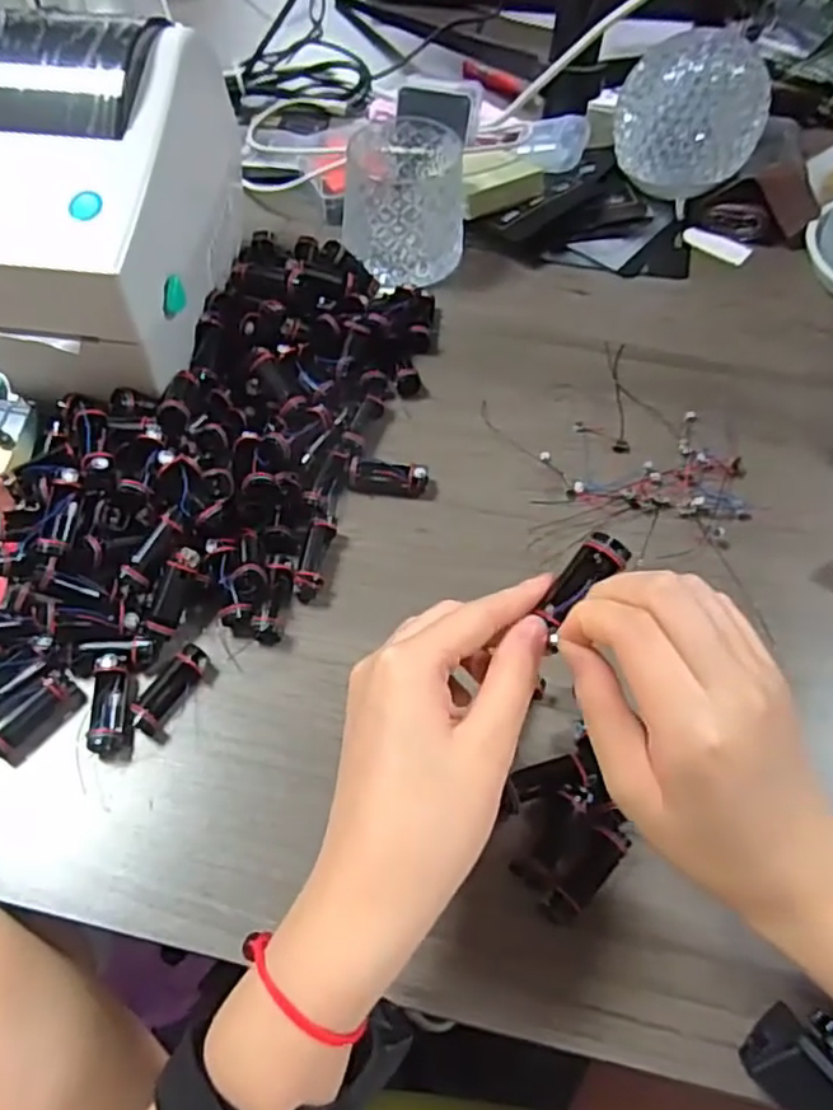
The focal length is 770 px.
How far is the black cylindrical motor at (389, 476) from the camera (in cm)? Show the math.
Edges: (348, 474), (430, 482)
Physical span ≈ 4.9 cm
Span in the image = √((430 − 348)² + (482 − 474)²) = 82 px
Depth = focal length × physical span ÷ span in the image = 770 × 4.9 ÷ 82 = 46.0 cm
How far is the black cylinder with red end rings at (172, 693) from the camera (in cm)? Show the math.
Edges: (200, 647), (141, 733)
Physical span ≈ 5.3 cm
Span in the image = √((200 − 141)² + (733 − 647)²) = 104 px
Depth = focal length × physical span ÷ span in the image = 770 × 5.3 ÷ 104 = 39.2 cm
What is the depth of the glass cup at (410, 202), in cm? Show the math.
Edges: (403, 118), (403, 286)
Physical span ≈ 12.0 cm
Span in the image = 286 − 118 = 168 px
Depth = focal length × physical span ÷ span in the image = 770 × 12.0 ÷ 168 = 55.0 cm
